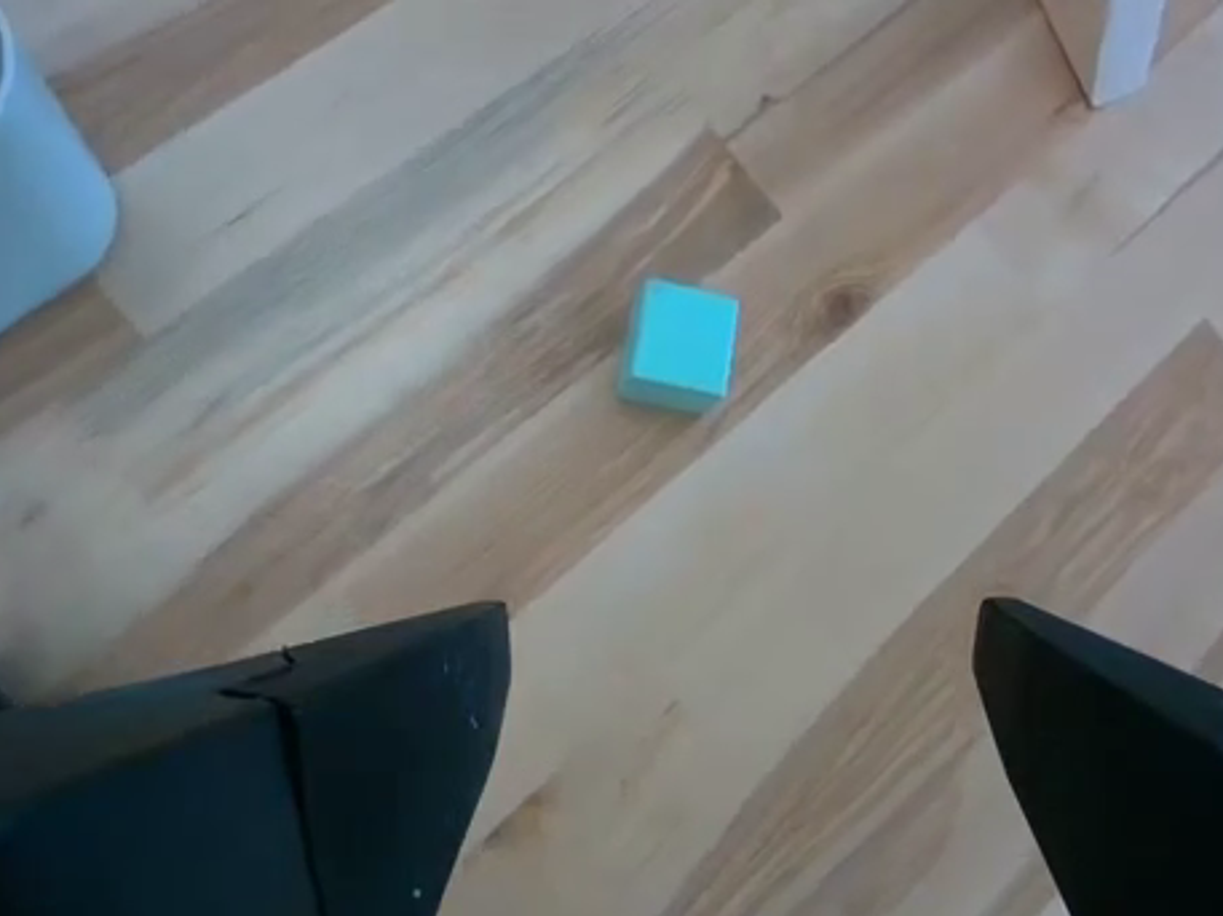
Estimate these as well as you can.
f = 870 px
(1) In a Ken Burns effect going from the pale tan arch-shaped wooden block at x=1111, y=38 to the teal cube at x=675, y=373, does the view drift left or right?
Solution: left
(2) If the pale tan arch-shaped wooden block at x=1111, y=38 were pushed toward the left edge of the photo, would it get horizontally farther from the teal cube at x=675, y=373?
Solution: no
